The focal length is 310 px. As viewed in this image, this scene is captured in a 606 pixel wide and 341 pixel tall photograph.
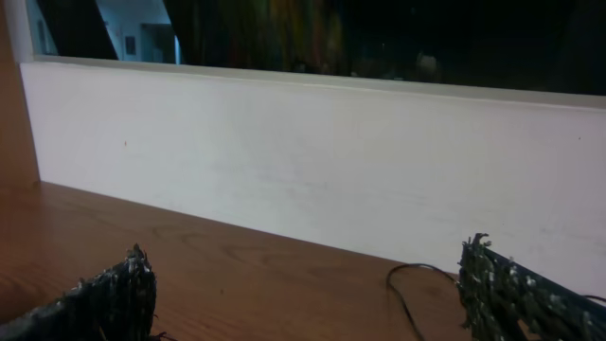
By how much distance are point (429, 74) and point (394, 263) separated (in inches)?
15.70

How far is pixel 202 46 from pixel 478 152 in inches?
25.43

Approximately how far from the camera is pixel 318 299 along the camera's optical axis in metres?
0.539

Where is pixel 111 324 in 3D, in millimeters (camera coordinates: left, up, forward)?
(47, -38, 75)

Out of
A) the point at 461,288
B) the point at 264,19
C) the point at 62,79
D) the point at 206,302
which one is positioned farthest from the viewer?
the point at 62,79

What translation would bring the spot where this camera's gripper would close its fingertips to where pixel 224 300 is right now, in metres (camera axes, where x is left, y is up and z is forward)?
(0.129, -0.190, 0.429)

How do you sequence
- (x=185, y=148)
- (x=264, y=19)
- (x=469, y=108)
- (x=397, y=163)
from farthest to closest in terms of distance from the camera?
(x=185, y=148), (x=264, y=19), (x=397, y=163), (x=469, y=108)

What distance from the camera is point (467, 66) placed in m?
0.588

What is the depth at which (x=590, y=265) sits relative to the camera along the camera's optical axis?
22.20 inches

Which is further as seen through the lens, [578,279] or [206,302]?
[578,279]

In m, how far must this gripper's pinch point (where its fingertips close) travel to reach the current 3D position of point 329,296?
0.498

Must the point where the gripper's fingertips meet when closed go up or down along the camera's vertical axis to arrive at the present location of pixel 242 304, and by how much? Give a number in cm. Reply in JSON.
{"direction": "down", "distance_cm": 19.4}

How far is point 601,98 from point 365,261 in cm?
51.3

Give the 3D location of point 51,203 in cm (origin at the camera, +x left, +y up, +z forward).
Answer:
(69.0, -9.4, 84.4)

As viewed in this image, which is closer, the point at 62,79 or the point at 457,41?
the point at 457,41

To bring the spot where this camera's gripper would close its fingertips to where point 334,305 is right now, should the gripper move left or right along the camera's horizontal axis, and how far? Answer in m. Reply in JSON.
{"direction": "right", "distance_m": 0.060}

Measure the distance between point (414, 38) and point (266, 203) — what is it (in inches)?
18.60

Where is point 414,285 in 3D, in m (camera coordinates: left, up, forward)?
(-0.220, -0.225, 0.591)

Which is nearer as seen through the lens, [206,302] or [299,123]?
[206,302]

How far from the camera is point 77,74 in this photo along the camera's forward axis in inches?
31.53

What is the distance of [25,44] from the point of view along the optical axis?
83.8 cm

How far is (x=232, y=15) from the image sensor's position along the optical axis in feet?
2.274

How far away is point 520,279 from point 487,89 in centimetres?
61.0

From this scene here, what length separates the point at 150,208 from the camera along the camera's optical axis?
0.845m

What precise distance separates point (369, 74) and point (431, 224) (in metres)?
0.335

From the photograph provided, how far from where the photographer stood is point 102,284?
2.93 inches

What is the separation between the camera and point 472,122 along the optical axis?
561 millimetres
